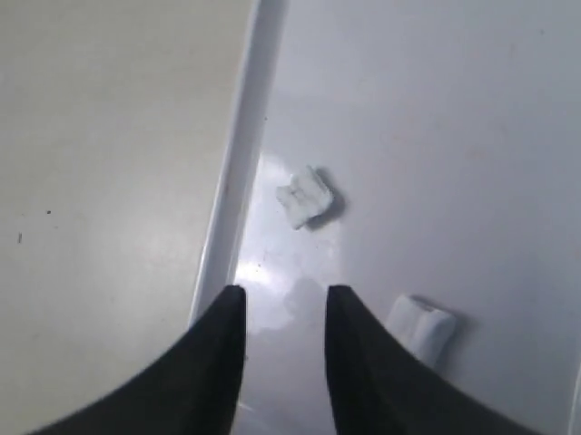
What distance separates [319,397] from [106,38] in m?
0.30

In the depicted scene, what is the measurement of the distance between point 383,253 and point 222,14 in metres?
0.18

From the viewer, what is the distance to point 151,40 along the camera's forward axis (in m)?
0.32

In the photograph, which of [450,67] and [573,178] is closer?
[573,178]

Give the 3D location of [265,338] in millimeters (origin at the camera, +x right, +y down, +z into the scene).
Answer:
(-12, 73, 233)

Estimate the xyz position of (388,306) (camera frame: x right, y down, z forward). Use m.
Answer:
(0.044, 0.048, 0.200)

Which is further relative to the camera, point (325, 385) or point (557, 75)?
point (325, 385)

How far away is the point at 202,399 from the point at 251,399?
180mm

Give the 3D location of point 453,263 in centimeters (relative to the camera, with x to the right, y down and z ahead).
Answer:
(6.9, 2.7, 18.8)

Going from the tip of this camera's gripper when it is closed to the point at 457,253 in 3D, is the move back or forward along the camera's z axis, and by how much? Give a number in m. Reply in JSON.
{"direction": "forward", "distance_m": 0.068}

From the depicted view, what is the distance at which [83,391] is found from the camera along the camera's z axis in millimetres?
304

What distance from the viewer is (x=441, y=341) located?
0.608ft

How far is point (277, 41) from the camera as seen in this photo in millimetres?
255

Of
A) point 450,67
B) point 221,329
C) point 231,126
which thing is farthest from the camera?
point 231,126

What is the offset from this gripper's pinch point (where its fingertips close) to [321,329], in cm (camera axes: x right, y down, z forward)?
(1.7, 3.1, 9.6)

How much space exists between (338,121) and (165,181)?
12.7 centimetres

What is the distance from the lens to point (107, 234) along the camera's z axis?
31.5 centimetres

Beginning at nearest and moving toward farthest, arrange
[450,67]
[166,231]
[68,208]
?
[450,67] → [166,231] → [68,208]

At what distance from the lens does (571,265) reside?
0.546 feet

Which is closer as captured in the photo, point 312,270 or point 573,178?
point 573,178

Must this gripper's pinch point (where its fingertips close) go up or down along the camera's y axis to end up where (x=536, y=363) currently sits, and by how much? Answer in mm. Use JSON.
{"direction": "down", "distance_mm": 30}

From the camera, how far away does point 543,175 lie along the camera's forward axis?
17.5cm

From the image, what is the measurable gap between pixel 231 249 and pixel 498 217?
138 millimetres

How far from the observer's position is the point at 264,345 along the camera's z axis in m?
0.23

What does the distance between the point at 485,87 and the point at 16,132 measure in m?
0.39

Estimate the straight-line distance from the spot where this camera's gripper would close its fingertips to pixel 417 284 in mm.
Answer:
94

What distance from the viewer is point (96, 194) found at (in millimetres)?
328
